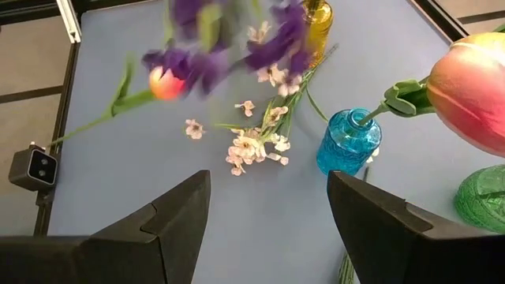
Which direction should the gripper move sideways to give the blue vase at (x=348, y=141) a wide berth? left
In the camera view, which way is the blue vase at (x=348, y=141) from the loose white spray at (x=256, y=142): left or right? right
